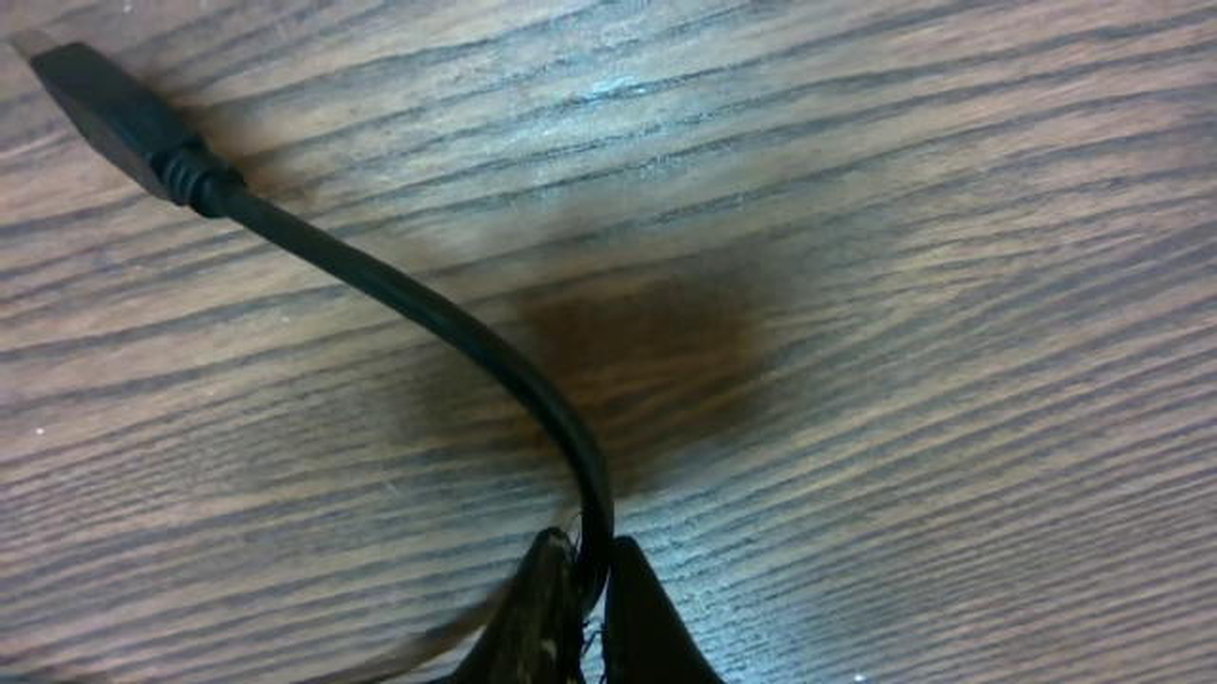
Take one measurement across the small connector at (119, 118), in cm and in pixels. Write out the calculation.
Real size ≈ 1.3 cm
Edge pixels: (97, 149), (144, 87)
Size in pixels = √((144 − 97)² + (149 − 87)²) = 78 px
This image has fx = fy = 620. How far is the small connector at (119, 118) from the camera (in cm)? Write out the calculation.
Distance = focal length × real size / size in pixels = 620 × 1.3 / 78 = 10.3 cm
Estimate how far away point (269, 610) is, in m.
0.12
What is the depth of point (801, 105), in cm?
10.5
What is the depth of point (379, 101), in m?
0.10
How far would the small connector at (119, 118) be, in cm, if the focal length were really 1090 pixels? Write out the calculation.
Distance = focal length × real size / size in pixels = 1090 × 1.3 / 78 = 18.2 cm
